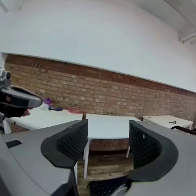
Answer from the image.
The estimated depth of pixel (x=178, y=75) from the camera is 1.27 metres.
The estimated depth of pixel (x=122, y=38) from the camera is 1.03 metres.
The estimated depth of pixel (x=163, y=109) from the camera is 1.45 metres.
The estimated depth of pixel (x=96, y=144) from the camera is 1.33 metres.
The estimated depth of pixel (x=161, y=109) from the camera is 1.44 metres.
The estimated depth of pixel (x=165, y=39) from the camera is 1.14 metres.
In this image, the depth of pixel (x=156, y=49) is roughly 1.13 metres.
